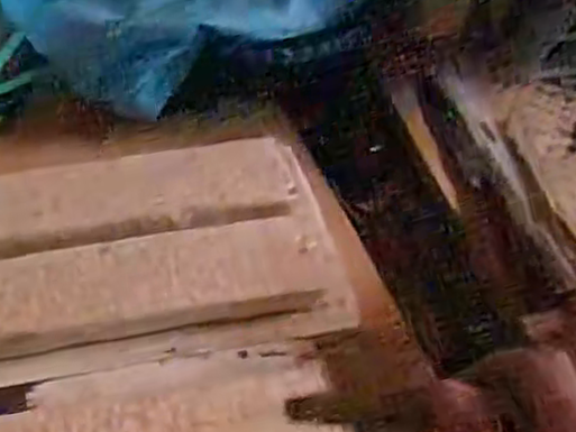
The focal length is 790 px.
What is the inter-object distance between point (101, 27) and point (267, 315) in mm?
308

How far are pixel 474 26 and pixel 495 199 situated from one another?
0.173 meters

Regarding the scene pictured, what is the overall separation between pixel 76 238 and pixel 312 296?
188 mm

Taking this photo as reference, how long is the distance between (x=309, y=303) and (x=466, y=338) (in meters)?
0.166

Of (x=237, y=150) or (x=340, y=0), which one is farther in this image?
(x=340, y=0)

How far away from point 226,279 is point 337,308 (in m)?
0.095

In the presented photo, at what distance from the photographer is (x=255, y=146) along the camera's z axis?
0.670 meters

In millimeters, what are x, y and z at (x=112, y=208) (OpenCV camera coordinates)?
(-134, -6, 595)

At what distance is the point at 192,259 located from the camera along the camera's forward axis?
591 millimetres

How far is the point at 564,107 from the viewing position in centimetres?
82.0

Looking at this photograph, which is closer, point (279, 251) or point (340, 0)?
point (279, 251)

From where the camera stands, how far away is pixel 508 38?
32.04 inches

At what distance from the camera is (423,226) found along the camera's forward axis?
74.6cm

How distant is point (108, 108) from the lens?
72.6 cm

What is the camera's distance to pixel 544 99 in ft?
2.690

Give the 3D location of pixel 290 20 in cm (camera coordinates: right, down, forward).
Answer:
(-0.3, -17.5, 74.4)

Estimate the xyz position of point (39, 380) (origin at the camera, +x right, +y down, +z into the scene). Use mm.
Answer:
(-174, 117, 534)

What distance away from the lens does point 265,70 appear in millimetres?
750

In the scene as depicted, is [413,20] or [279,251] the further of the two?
[413,20]

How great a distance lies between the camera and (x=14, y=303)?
1.761 feet

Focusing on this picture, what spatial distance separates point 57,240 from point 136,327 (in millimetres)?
89
